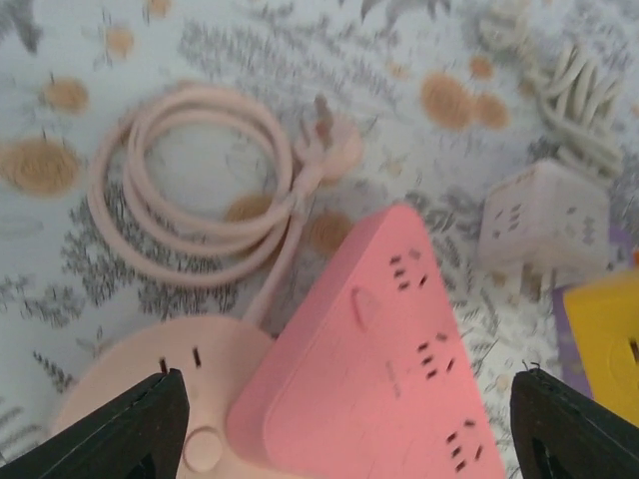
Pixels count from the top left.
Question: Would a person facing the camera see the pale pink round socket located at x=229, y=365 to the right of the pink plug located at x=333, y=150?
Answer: yes

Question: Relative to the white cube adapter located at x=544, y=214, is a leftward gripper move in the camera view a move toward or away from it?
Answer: away from

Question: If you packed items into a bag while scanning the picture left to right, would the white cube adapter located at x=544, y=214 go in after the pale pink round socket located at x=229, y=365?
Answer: yes

